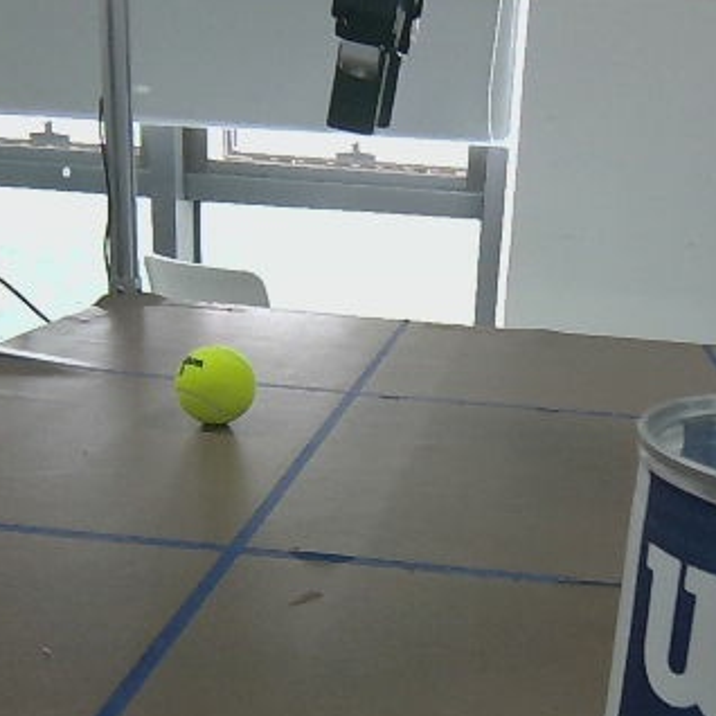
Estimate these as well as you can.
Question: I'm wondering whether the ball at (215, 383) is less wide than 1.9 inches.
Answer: No

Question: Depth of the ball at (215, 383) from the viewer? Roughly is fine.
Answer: 80 centimeters

